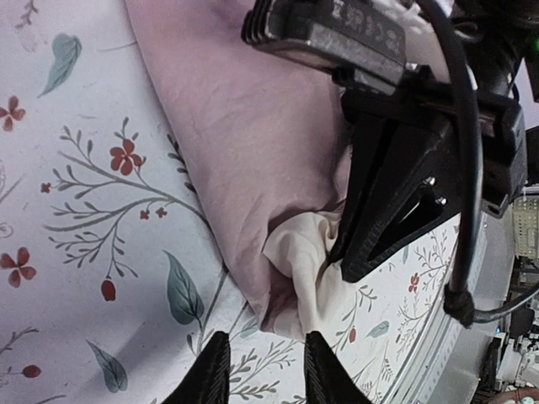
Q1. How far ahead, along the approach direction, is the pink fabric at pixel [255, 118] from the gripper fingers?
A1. The axial distance from the jaws to the pink fabric at pixel [255, 118] is 0.061 metres.

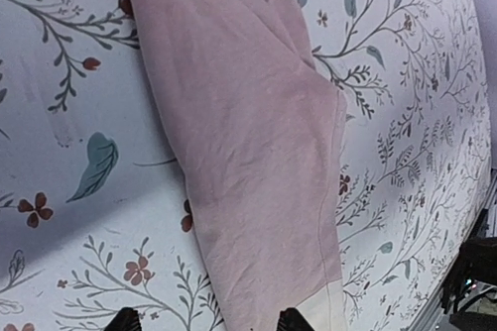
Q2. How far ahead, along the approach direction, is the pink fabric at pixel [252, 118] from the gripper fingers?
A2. The axial distance from the jaws to the pink fabric at pixel [252, 118] is 0.074 metres.

